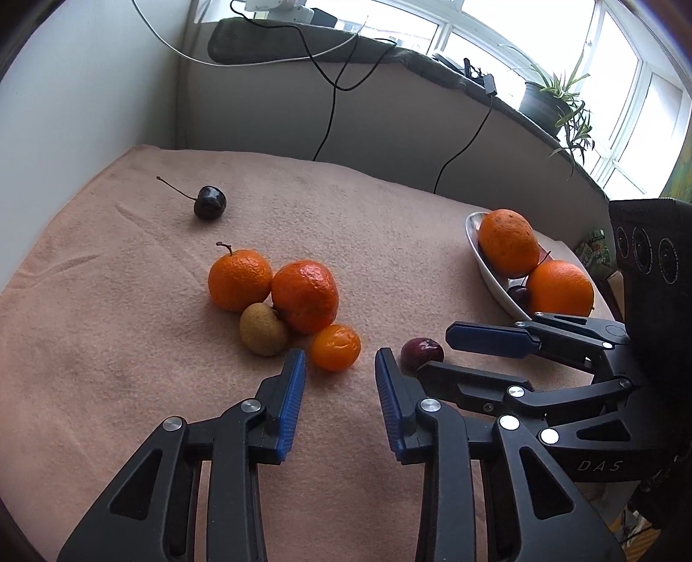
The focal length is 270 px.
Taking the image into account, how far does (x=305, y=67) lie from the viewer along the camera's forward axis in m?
0.301

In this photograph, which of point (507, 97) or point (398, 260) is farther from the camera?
point (507, 97)

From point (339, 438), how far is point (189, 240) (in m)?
0.164

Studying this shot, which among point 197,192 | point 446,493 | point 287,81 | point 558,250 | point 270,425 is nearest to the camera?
point 446,493

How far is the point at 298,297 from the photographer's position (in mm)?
130

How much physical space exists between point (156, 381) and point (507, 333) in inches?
7.43

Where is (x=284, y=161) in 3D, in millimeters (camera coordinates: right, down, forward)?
(-65, -148, 283)

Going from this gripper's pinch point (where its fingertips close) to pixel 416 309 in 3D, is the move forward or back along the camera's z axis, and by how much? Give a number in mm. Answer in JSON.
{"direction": "forward", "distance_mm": 53}

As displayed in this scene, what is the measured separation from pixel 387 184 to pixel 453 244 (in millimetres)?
113

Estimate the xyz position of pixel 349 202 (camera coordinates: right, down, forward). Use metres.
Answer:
(0.009, -0.083, 0.252)

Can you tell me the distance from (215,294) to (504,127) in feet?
1.849

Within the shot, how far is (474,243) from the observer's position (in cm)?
23.0

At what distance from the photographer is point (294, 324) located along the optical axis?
13.5cm

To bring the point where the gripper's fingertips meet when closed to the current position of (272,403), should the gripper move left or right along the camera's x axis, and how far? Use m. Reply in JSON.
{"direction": "left", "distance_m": 0.022}

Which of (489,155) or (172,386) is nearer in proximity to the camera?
(172,386)

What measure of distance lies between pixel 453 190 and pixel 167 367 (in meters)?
0.542

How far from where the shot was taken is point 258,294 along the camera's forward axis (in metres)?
0.135

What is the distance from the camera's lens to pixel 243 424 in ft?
0.225

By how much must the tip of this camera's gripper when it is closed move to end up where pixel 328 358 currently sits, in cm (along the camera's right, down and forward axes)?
(-0.6, -0.1, -0.6)

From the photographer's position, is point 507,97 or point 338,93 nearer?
point 338,93

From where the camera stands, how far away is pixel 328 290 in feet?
0.443

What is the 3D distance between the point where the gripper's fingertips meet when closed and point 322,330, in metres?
0.016

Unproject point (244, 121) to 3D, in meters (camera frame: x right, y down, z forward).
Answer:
(-0.159, -0.275, 0.357)

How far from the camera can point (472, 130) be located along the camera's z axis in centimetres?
38.8

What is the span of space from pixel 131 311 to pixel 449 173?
526mm

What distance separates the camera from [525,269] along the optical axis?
0.675ft

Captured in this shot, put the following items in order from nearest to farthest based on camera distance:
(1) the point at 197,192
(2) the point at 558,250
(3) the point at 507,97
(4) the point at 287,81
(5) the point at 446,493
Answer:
(5) the point at 446,493 < (1) the point at 197,192 < (4) the point at 287,81 < (2) the point at 558,250 < (3) the point at 507,97
